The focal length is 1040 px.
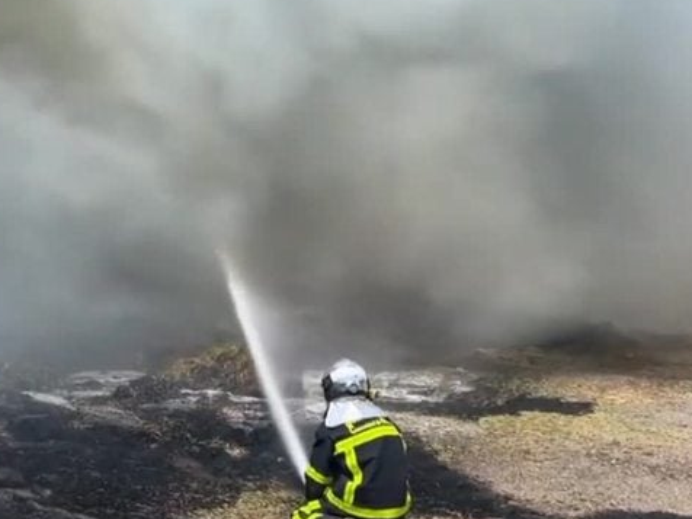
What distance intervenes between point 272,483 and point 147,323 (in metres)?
3.88

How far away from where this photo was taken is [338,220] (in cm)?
1146

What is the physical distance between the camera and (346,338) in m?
9.41

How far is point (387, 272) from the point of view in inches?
451

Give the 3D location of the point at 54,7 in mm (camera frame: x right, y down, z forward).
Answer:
(-2678, -2311, 9418)

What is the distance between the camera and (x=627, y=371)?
8926 millimetres

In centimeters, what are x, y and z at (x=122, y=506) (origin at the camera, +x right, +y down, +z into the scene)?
(-108, 120, 502)

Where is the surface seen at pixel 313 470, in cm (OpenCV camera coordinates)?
(-14, 92, 457)

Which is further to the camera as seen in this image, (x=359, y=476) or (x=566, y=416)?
(x=566, y=416)

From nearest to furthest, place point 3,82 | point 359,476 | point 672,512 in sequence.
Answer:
point 359,476 → point 672,512 → point 3,82

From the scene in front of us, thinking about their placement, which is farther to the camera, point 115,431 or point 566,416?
point 566,416

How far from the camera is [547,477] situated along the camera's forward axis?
598cm

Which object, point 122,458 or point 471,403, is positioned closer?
point 122,458

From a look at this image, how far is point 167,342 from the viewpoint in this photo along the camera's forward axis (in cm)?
856

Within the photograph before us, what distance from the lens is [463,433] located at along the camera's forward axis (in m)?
6.75

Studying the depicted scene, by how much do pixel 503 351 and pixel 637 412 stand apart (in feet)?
6.93

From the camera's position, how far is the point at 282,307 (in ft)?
33.9

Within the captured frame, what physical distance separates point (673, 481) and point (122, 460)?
311cm

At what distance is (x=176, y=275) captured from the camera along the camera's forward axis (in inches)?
407

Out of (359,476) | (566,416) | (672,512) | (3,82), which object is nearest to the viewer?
(359,476)

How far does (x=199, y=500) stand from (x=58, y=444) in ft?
3.62

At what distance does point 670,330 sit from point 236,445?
20.7ft

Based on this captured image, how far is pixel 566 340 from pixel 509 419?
3.10 metres
